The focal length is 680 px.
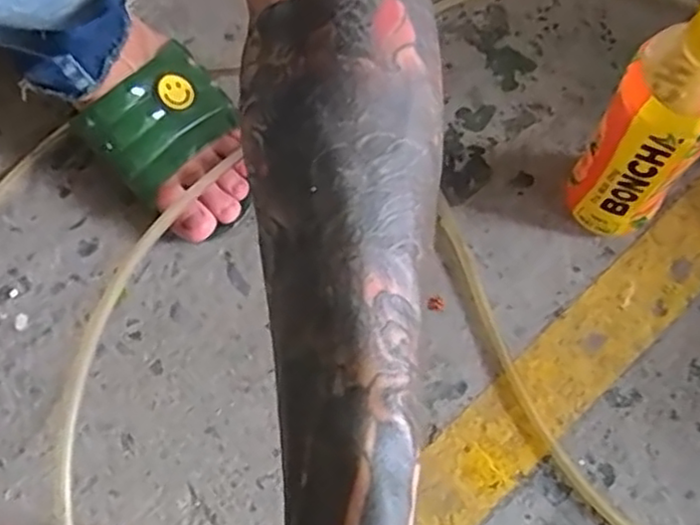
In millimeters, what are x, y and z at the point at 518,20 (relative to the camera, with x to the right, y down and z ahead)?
(139, -199, 553)

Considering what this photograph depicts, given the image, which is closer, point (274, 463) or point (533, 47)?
point (274, 463)

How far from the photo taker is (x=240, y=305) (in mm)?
492

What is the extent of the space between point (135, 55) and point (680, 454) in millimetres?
458

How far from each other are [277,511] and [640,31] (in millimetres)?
447

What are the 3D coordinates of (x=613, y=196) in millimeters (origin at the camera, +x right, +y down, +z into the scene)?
(172, -43, 432)

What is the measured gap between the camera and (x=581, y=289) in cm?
47.4

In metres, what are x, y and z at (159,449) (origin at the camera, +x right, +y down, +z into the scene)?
(-0.127, 0.126, 0.464)

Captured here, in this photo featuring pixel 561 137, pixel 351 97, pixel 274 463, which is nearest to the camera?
pixel 351 97

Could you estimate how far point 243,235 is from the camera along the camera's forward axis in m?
0.515

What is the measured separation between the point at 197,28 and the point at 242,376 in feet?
0.946

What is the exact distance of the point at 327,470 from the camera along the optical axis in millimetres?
202

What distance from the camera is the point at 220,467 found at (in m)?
0.457

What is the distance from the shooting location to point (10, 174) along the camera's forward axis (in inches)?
21.16

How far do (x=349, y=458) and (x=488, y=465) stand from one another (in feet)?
0.885

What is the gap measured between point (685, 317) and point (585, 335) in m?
0.074

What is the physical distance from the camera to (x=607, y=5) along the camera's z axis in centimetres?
53.7

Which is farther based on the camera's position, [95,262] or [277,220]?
[95,262]

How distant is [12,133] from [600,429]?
0.492m

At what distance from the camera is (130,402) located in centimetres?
47.6

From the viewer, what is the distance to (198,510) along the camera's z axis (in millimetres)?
450

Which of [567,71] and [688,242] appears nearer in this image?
[688,242]

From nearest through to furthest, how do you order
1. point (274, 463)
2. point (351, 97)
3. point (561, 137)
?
point (351, 97) < point (274, 463) < point (561, 137)
